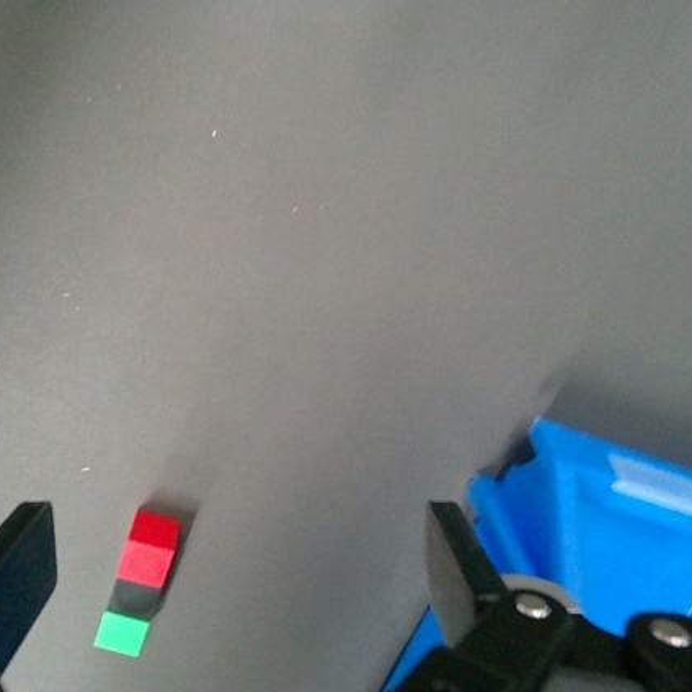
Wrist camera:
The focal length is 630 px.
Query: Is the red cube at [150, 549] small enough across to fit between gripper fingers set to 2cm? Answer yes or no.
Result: No.
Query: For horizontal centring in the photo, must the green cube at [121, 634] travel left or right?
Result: Right.
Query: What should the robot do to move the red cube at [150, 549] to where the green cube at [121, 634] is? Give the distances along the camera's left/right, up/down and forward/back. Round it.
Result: Left 3cm; down 8cm; forward 4cm.
